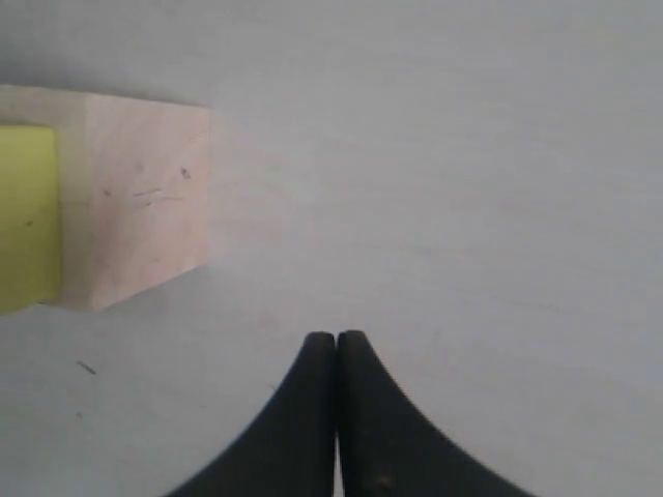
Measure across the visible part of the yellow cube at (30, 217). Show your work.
True size: about 5.9 cm
Opposite edges: (30, 126), (30, 302)
Apparent size = 302 - 126 = 176 px
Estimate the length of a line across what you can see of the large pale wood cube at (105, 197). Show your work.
True size: about 7.8 cm
Opposite edges: (105, 95), (105, 305)
Apparent size = 305 - 95 = 210 px
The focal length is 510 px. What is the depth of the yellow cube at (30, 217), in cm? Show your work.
Distance = focal length * true size / apparent size = 510 * 5.9 / 176 = 17.1 cm
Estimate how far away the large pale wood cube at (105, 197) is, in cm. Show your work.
Distance = focal length * true size / apparent size = 510 * 7.8 / 210 = 18.9 cm
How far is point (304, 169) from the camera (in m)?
0.24
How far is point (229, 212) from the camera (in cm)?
25.3
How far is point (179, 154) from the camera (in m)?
0.23
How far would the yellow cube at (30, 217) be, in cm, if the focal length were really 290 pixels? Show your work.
Distance = focal length * true size / apparent size = 290 * 5.9 / 176 = 9.7 cm
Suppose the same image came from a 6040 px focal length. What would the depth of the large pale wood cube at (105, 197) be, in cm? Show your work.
Distance = focal length * true size / apparent size = 6040 * 7.8 / 210 = 224.3 cm
